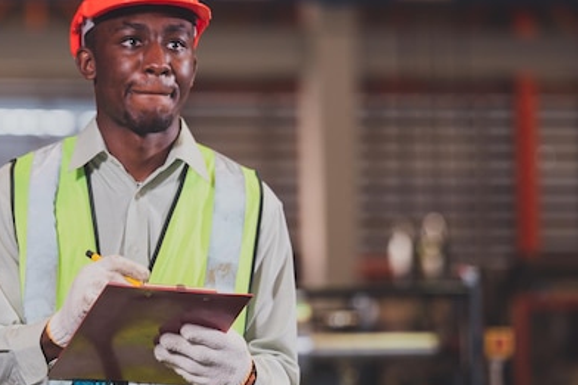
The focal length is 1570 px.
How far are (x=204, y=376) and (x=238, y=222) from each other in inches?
17.2

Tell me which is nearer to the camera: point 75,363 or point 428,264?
point 75,363

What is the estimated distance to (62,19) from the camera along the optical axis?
16.9 meters

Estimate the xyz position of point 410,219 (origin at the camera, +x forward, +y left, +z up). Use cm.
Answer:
(1779, -137, -30)

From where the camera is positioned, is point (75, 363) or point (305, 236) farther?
point (305, 236)

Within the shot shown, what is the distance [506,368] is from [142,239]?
11947mm

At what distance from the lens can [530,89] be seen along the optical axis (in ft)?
58.0

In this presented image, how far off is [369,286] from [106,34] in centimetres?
672

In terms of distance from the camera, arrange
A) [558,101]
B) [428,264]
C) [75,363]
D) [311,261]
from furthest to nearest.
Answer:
[558,101], [311,261], [428,264], [75,363]

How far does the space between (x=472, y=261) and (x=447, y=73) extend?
2241 mm

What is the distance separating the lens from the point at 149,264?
3162mm

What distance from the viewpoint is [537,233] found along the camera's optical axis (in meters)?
17.8

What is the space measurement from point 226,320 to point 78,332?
0.27m

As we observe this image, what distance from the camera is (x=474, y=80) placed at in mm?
17479

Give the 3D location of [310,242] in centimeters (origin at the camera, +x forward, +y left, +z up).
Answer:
(1551, -21, -49)

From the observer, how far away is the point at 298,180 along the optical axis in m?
17.4

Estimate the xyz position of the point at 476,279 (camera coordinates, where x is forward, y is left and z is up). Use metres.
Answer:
(9.42, -1.12, -0.52)

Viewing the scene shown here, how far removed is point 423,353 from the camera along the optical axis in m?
9.78

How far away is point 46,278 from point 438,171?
15147mm

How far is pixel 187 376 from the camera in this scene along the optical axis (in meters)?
2.89

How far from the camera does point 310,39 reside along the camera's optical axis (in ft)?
50.7

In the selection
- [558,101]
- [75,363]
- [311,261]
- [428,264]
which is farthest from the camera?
[558,101]

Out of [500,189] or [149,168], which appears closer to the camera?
[149,168]
